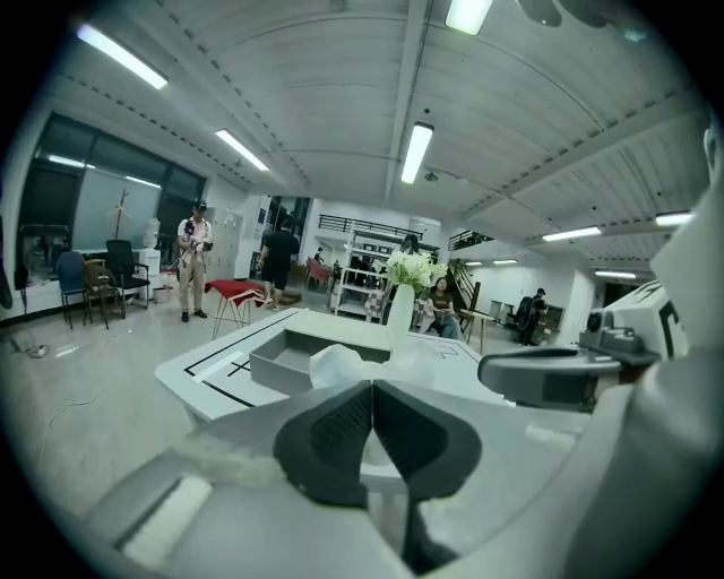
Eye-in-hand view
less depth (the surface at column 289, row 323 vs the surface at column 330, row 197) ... surface at column 289, row 323
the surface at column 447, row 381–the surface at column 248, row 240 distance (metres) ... 4.77
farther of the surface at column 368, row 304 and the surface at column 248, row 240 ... surface at column 248, row 240
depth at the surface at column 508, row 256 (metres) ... 3.78
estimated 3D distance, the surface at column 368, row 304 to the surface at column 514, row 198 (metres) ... 2.66
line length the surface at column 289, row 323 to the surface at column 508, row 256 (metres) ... 5.42
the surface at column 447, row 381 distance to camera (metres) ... 0.36
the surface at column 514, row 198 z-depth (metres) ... 1.84
